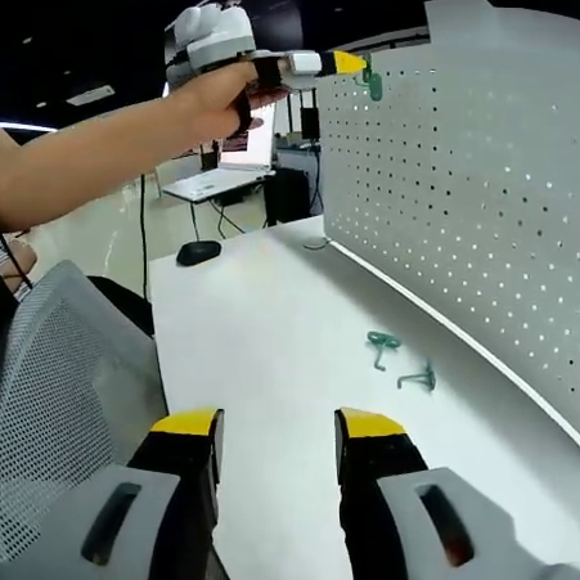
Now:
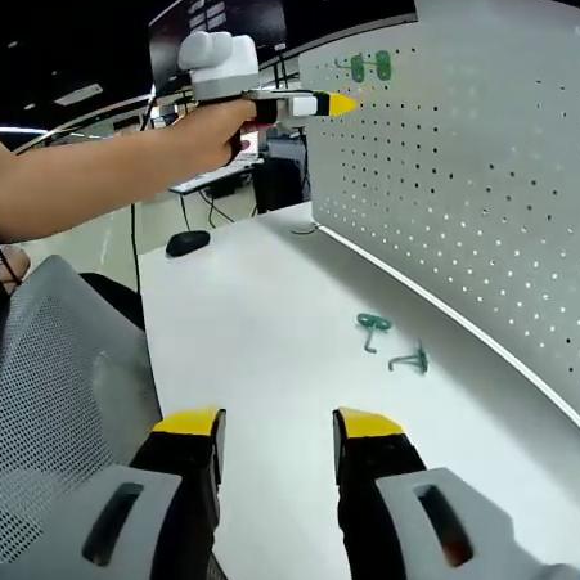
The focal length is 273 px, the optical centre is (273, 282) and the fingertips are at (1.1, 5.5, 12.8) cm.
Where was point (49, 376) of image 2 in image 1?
[58, 381]
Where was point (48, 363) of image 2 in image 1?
[56, 367]
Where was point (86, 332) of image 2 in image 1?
[96, 337]
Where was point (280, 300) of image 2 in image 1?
[291, 314]
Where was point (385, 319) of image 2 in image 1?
[395, 338]
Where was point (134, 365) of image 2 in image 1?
[143, 374]
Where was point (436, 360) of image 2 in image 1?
[444, 379]
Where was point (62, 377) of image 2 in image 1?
[71, 383]
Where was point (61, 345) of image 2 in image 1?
[69, 349]
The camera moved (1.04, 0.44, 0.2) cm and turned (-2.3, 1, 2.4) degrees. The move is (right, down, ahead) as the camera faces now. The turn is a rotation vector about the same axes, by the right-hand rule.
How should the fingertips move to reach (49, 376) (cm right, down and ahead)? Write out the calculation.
Same point in image 1: (58, 381)
Lens distortion: too large to triangulate
Estimated depth ≈ 17.0 cm
Right of the camera ≈ -19.9 cm
Down from the camera ≈ 8.4 cm
From the fingertips = (right, down, depth) - fingertips = (-19.9, 8.4, 17.0) - (1.1, 5.5, 12.8) = (-21.0, 2.9, 4.2) cm
Between the fingers? no
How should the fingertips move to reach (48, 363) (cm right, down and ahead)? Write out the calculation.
Same point in image 1: (56, 367)
Lens distortion: too large to triangulate
Estimated depth ≈ 17.6 cm
Right of the camera ≈ -20.5 cm
Down from the camera ≈ 7.4 cm
From the fingertips = (right, down, depth) - fingertips = (-20.5, 7.4, 17.6) - (1.1, 5.5, 12.8) = (-21.6, 1.9, 4.8) cm
Between the fingers? no
